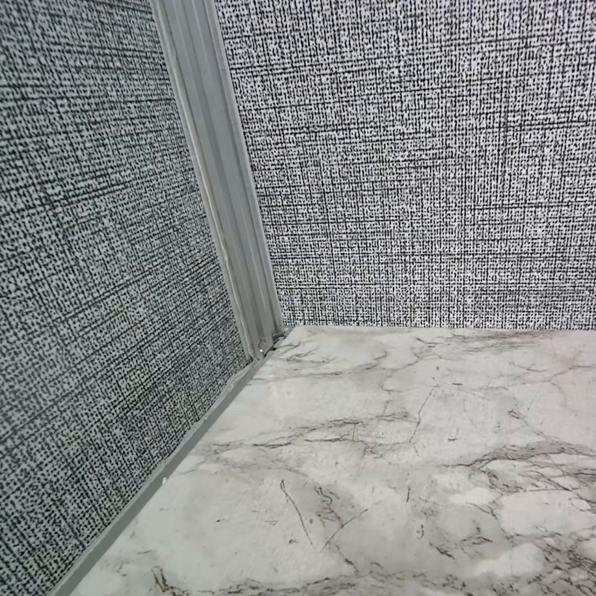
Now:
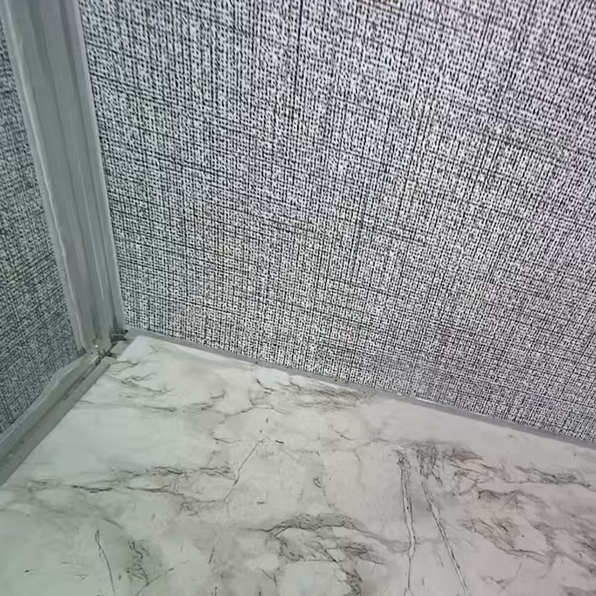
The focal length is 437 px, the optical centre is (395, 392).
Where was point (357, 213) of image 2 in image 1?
[499, 113]
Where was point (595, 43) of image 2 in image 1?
out of view
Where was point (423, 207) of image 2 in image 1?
[580, 74]
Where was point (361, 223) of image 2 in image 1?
[505, 125]
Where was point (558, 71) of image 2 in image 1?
out of view
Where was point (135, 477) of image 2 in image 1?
[312, 431]
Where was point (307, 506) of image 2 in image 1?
[509, 437]
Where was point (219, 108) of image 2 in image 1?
[343, 51]
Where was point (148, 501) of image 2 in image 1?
[329, 450]
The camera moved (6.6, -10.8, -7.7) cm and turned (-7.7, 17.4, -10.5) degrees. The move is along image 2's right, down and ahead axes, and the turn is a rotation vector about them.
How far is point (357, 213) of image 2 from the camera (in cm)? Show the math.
Same point in image 1: (499, 113)
Lens distortion: small, but non-square pixels can throw off triangulation
Estimated depth ≈ 47.3 cm
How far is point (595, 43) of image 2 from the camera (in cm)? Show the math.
Same point in image 1: out of view, so can't triangulate
Estimated depth ≈ 37.8 cm
